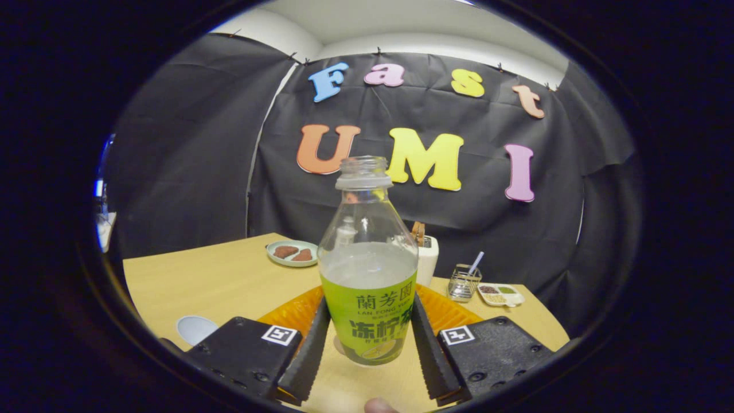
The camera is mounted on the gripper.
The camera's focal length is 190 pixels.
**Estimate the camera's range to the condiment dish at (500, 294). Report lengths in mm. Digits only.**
411

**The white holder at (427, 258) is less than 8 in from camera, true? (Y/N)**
N

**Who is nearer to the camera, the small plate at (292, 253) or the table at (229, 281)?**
table

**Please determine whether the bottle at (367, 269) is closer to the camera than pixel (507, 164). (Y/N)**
Y

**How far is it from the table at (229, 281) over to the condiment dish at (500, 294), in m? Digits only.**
0.810

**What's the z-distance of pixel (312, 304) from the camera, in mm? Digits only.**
107

